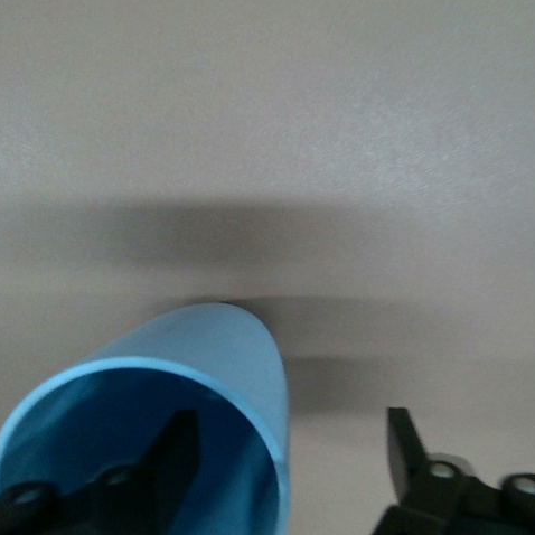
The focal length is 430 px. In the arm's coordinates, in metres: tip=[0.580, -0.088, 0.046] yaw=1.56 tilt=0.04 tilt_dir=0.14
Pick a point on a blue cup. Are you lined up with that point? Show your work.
Blue cup: at (207, 358)
Going straight down, the gripper lands at: (292, 425)
Gap right in the picture ≈ -0.021 m
Gap up in the picture ≈ 0.040 m
Picture right, in the arm's axes = (cos(yaw), sin(yaw)) = (cos(1.56), sin(1.56)) = (0.011, 1.000)
Picture up, in the arm's axes = (-sin(yaw), cos(yaw)) = (-1.000, 0.011)
Move = gap right × picture right + gap up × picture up = -0.021 × (0.011, 1.000) + 0.040 × (-1.000, 0.011) = (-0.040, -0.021) m
Target = tip + move = (0.580, -0.088) + (-0.040, -0.021) = (0.540, -0.109) m
Length of the move = √((-0.040)² + (-0.021)²) = 0.045 m
Lined up (within 0.02 m)? 0.045 ≥ 0.02, so no
